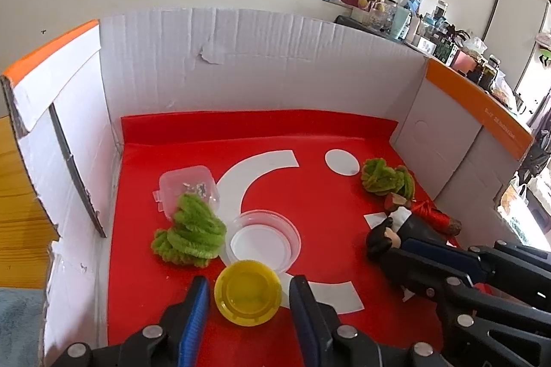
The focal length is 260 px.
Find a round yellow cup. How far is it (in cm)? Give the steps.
Position in the image: (247, 289)
Endpoints: (214, 293), (281, 293)
Span in the image = 281 - 214 = 67 px
Physical span ~ 3.0 cm
Depth = focal length * physical span / span in the image = 260 * 3.0 / 67 = 11.6 cm
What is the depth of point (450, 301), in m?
0.081
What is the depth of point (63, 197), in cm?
9.7
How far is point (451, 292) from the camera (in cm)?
8.2
